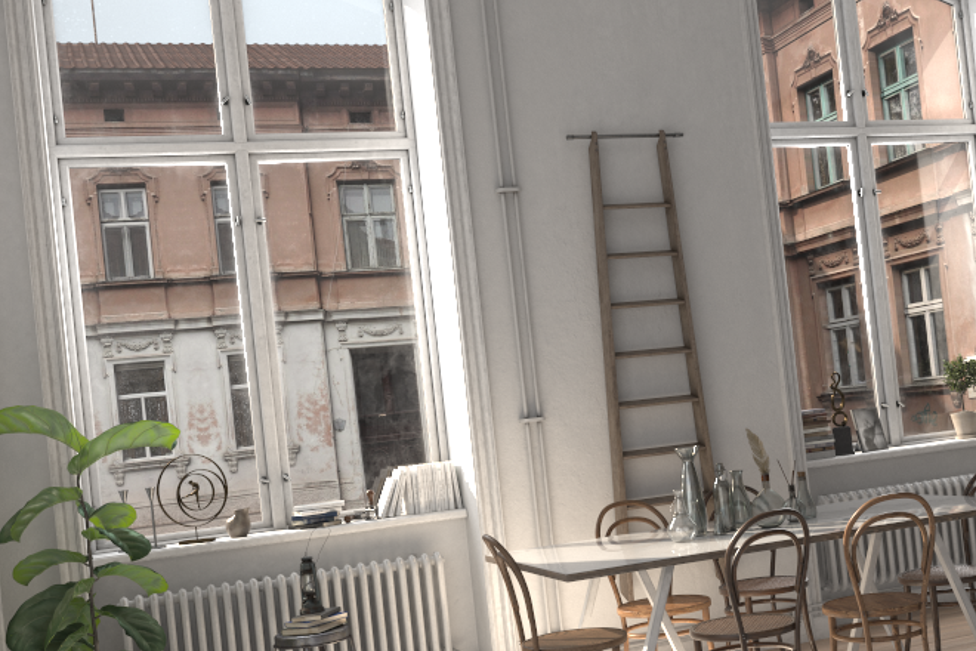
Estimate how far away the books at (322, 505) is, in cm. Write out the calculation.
Edge pixels: (292, 508), (345, 504)
Actual size ~ 26.4 cm
Size in the image = sqrt((345 - 292)**2 + (508 - 504)**2) = 53 px
Focal length ~ 1310 px
Distance from the camera = focal length * actual size / size in the image = 1310 * 26.4 / 53 = 652.5 cm
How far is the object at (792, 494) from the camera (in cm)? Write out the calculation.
Edge pixels: (777, 459), (807, 520)
Actual size ~ 30.3 cm
Size in the image = sqrt((807 - 777)**2 + (520 - 459)**2) = 68 px
Distance from the camera = focal length * actual size / size in the image = 1310 * 30.3 / 68 = 583.7 cm
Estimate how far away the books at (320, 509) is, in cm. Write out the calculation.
Edge pixels: (291, 513), (343, 507)
Actual size ~ 25.5 cm
Size in the image = sqrt((343 - 291)**2 + (513 - 507)**2) = 52 px
Distance from the camera = focal length * actual size / size in the image = 1310 * 25.5 / 52 = 642.4 cm
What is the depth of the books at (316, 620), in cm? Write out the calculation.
Edge pixels: (284, 627), (347, 618)
Actual size ~ 28.8 cm
Size in the image = sqrt((347 - 284)**2 + (627 - 618)**2) = 64 px
Distance from the camera = focal length * actual size / size in the image = 1310 * 28.8 / 64 = 589.5 cm
